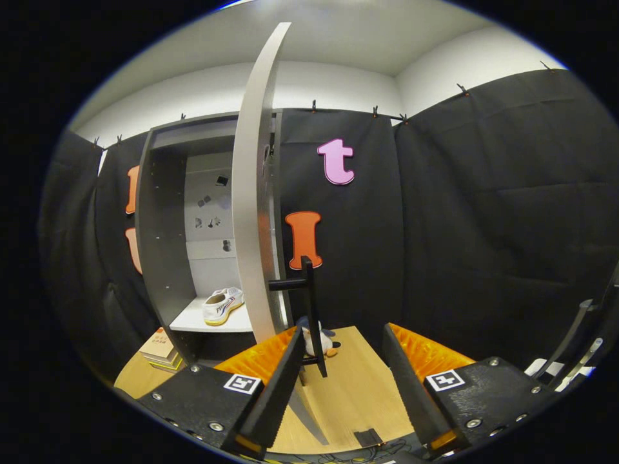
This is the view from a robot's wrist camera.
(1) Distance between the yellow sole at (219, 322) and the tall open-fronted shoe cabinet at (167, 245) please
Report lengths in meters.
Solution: 0.303 meters.
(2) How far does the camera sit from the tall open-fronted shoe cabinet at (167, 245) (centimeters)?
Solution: 54.0 centimeters.
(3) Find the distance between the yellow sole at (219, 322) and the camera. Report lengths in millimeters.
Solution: 464 millimeters.
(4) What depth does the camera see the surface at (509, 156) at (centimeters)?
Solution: 44.2 centimeters.
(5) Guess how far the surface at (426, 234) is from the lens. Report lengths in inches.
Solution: 36.3 inches.
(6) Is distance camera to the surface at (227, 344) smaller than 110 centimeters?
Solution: Yes.
